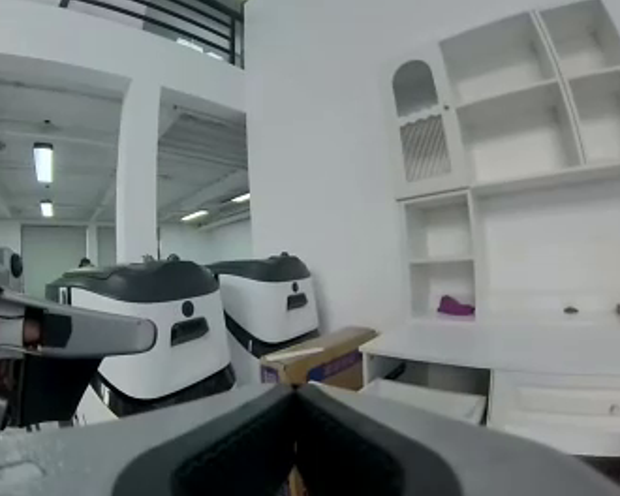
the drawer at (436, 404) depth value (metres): 0.718
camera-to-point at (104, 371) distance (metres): 0.684
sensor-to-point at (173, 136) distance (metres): 2.813
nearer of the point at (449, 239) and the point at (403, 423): point at (403, 423)
